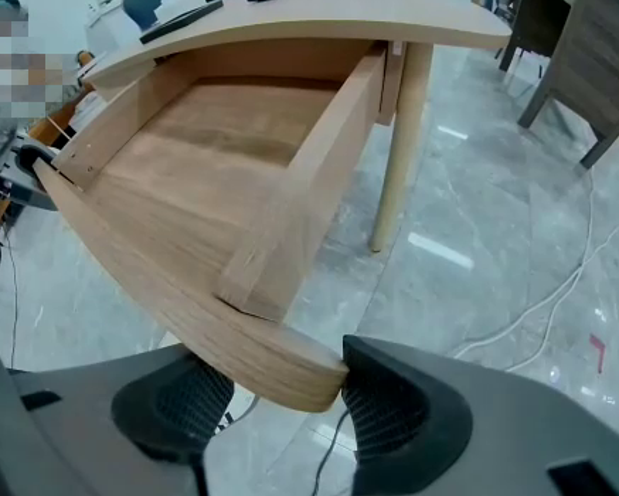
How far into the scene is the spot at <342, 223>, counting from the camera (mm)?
548 millimeters
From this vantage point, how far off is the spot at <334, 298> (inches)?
18.9 inches
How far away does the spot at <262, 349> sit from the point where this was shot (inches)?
2.6 inches
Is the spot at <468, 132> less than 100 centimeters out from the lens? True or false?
true
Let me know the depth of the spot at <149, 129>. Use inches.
7.5 inches
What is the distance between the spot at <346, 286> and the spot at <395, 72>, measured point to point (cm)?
41.3 centimeters
